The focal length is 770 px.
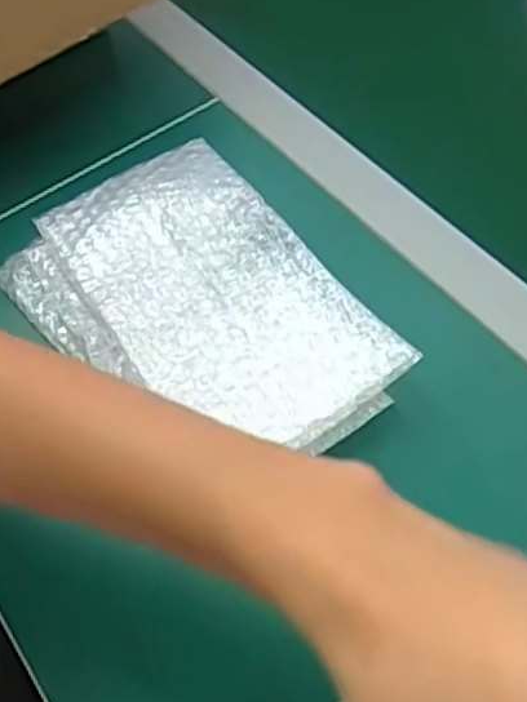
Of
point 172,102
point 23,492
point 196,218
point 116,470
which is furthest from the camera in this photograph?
point 172,102

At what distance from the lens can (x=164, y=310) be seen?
426 mm

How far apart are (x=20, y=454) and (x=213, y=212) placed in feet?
0.708

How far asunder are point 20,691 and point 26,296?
0.221 metres

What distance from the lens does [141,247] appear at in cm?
44.5

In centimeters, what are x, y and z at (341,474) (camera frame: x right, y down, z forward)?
(2.5, 3.9, 24.7)

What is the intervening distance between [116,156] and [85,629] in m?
0.306

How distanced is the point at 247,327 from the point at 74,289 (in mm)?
103

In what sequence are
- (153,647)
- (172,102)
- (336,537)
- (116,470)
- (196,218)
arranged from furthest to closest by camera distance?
(172,102) → (196,218) → (153,647) → (116,470) → (336,537)

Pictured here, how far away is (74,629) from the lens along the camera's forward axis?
407 mm

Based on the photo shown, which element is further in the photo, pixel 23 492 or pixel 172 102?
pixel 172 102

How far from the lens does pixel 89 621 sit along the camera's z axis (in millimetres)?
410

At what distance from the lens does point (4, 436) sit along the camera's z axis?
279 mm

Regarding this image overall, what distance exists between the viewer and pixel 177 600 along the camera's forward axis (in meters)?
0.416

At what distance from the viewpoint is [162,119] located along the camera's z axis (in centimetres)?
54.7

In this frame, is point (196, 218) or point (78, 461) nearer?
point (78, 461)

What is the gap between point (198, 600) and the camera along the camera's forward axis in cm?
41.7

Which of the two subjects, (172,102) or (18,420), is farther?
(172,102)

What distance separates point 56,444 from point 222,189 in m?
0.234

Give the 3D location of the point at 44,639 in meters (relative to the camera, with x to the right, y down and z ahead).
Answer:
(-0.114, 0.150, 0.404)

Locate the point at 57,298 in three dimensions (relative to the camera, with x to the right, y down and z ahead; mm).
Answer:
(-122, -31, 454)

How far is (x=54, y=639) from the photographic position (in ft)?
1.327

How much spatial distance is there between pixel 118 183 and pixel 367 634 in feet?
1.122
